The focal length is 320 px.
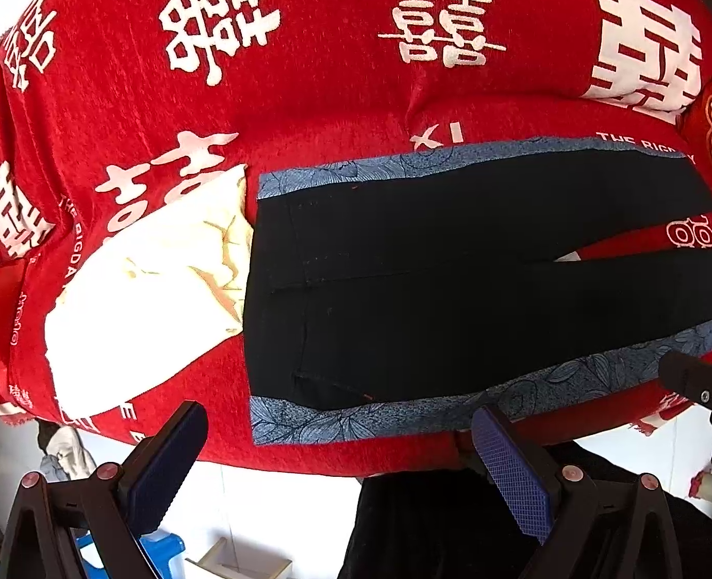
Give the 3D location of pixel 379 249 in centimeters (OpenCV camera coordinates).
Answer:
(2.6, -4.5, 35.7)

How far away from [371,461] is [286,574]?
2.341ft

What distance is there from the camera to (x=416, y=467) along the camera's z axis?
1.109 feet

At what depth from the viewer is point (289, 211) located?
15.51 inches

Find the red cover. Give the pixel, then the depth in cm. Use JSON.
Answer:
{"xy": [335, 105], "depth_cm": 44.6}

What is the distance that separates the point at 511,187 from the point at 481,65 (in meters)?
0.201

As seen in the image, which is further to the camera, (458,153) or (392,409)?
(458,153)

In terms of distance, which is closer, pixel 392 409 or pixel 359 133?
pixel 392 409

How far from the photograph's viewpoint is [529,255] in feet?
1.056

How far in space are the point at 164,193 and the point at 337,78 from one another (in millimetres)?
371

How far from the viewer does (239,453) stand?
0.356 m

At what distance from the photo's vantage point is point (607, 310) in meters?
0.275

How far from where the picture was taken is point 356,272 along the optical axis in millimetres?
348

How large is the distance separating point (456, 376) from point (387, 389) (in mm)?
68

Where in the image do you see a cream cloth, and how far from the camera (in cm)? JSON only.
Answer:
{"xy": [139, 311], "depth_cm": 39.5}

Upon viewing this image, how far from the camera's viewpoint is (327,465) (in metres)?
0.350

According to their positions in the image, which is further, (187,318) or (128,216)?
(128,216)

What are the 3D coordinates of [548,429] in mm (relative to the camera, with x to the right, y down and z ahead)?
(231, 159, 301)

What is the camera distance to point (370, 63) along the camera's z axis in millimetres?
383
